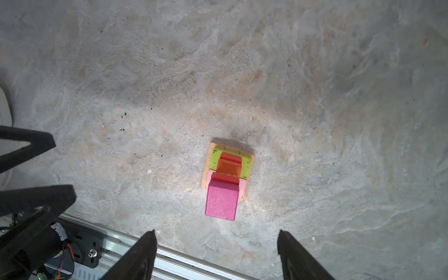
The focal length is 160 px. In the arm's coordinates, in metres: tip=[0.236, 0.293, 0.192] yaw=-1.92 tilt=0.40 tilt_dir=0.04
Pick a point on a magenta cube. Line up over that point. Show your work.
Magenta cube: at (223, 191)
Where the gripper would land: (223, 200)
Gap right in the image ≈ 0.000 m
Gap up in the image ≈ 0.009 m
Image right, in the arm's axes = (cos(yaw), sin(yaw)) = (cos(-1.92), sin(-1.92)) = (-0.342, -0.940)
Image up, in the arm's axes = (-sin(yaw), cos(yaw)) = (0.940, -0.342)
Move = gap right × image right + gap up × image up = 0.000 × (-0.342, -0.940) + 0.009 × (0.940, -0.342) = (0.008, -0.003) m
New position = tip + move = (0.236, 0.293) + (0.008, -0.003) = (0.244, 0.290) m
Distance to move = √(0.008² + (-0.003)²) = 0.009 m
Already lined up (within 0.02 m)? 0.009 < 0.02, so yes
